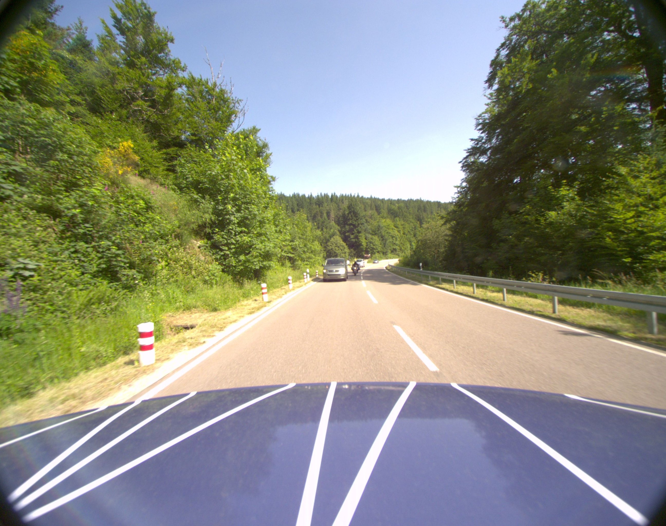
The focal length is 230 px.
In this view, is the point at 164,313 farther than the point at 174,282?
No

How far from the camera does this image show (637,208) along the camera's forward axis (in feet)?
28.7

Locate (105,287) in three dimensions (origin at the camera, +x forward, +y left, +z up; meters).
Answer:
(6.60, 6.46, -0.61)

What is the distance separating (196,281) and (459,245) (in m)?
41.9

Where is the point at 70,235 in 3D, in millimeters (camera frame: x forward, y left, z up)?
(7030, 7941, 896)

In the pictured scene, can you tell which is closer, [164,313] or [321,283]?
[164,313]

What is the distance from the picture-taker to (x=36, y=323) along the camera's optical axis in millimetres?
4784

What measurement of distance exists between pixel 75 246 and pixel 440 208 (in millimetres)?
66332

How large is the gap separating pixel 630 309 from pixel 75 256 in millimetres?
13744

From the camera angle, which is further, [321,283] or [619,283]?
[321,283]

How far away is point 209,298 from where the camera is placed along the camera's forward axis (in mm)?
8859

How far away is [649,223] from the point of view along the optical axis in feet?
26.0

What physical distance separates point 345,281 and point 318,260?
19.4 metres

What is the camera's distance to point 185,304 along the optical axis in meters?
8.12

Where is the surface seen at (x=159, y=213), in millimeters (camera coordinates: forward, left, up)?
(10280, 7702, 2287)

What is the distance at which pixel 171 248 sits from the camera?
9.55 m

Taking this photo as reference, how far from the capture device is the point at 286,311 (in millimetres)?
8345

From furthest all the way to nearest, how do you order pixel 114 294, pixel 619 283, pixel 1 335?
pixel 619 283 → pixel 114 294 → pixel 1 335

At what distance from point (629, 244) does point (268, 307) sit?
14.0 meters

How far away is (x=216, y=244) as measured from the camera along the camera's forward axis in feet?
38.2

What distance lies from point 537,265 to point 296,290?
13560mm

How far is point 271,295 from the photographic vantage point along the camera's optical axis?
39.1 feet

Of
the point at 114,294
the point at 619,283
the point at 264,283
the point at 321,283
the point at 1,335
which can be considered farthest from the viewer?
the point at 321,283
